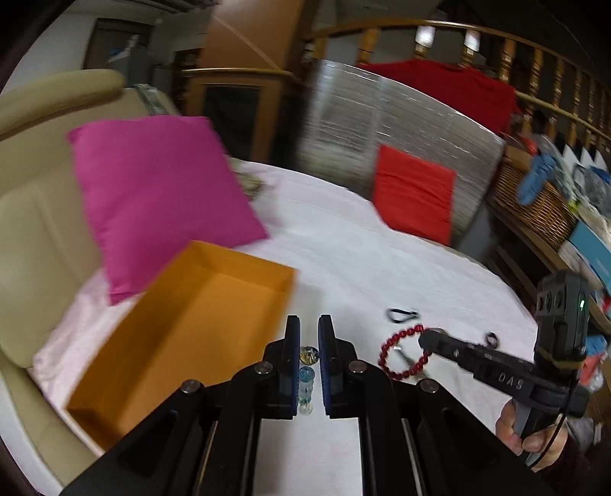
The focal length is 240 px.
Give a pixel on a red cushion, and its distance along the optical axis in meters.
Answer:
(414,193), 0.892 meters

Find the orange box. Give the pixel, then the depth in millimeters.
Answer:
(182, 328), 308 millimeters

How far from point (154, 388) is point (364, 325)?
0.351 meters

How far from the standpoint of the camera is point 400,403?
0.064 meters

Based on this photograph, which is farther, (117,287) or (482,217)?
(482,217)

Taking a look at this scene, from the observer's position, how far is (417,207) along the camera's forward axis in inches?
34.72

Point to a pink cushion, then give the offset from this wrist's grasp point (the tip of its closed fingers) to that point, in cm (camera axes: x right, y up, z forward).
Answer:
(156, 197), offset (-24.8, 14.0, 19.8)

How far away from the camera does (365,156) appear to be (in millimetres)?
1004

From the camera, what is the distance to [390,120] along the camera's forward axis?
86.8 centimetres

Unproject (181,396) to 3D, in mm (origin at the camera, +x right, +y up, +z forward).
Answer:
(-41, -46, 61)

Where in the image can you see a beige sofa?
(33, 213)

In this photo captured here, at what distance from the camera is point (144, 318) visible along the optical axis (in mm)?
274

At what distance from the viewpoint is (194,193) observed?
395mm

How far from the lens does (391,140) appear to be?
0.927 m

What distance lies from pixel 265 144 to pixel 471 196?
1.034 m

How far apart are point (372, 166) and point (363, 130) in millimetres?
181

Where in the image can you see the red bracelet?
(383, 356)

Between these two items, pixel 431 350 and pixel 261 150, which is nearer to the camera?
pixel 431 350

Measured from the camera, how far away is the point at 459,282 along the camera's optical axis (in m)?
0.598

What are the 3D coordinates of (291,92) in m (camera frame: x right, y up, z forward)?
(-0.051, 0.723, 0.817)

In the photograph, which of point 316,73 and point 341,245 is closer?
point 341,245

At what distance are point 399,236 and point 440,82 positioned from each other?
0.763m
